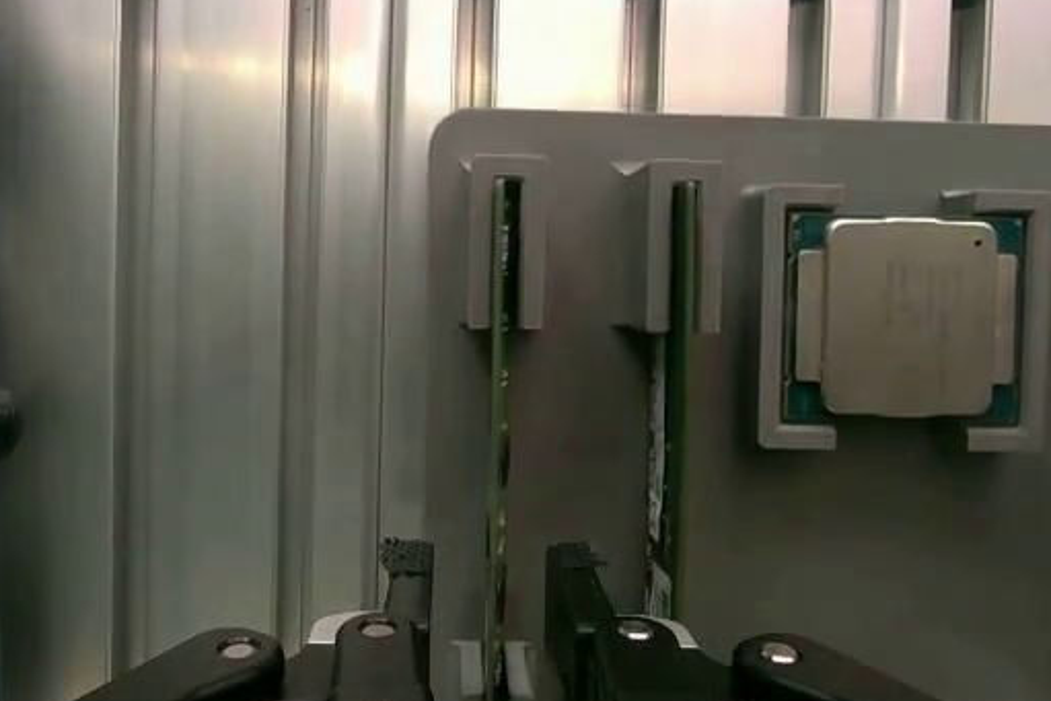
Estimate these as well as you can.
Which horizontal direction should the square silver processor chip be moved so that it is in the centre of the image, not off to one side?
left
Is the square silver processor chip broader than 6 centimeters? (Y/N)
N
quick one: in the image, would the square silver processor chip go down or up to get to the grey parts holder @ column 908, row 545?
down
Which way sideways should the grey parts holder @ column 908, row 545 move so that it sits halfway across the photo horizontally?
left
